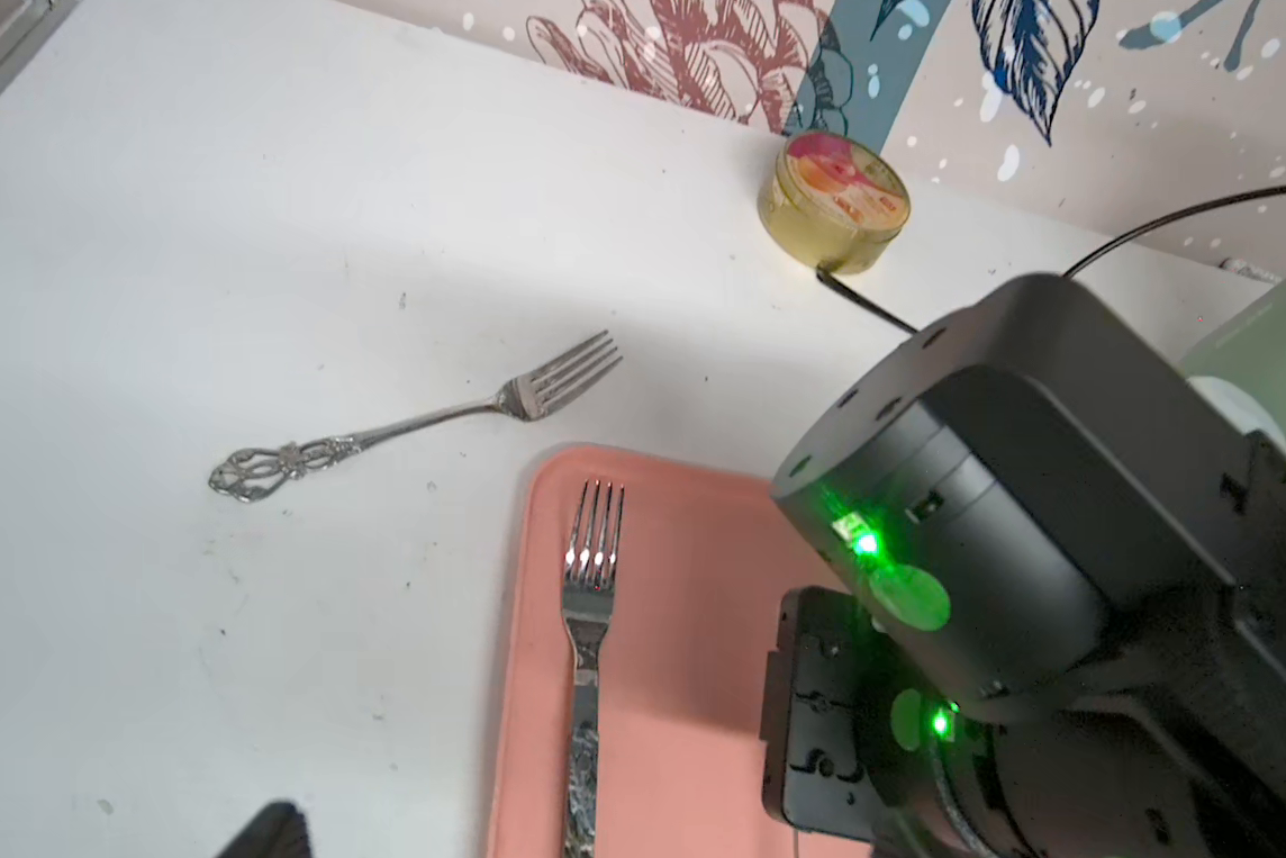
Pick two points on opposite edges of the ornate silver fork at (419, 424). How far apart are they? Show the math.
True span ≈ 21.6 cm
Endpoints: (216, 491), (622, 358)
Apparent span = sqrt((622 - 216)^2 + (491 - 358)^2) = 427 px
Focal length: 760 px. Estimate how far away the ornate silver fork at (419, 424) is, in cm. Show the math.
Distance from the camera = focal length * true span / apparent span = 760 * 21.6 / 427 = 38.4 cm
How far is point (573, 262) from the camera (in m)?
0.469
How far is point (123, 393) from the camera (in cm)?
34.5
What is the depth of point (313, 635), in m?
0.310
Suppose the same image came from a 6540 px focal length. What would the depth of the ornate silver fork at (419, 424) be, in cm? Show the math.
Distance from the camera = focal length * true span / apparent span = 6540 * 21.6 / 427 = 330.8 cm
